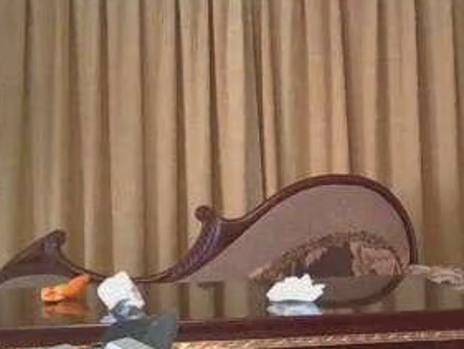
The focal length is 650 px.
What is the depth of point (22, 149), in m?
2.97
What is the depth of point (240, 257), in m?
2.44
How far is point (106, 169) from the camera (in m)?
3.00
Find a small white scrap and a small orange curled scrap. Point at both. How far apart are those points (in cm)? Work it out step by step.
Small white scrap: pixel (296, 288), depth ~ 97.9 cm
Small orange curled scrap: pixel (68, 291), depth ~ 109.9 cm
Difference across the image ~ 39.0 cm
Depth difference = 109.9 - 97.9 = 12.0 cm
Distance = sqrt(difference across the image**2 + depth difference**2) = sqrt(39.0**2 + 12.0**2) = 40.8 cm
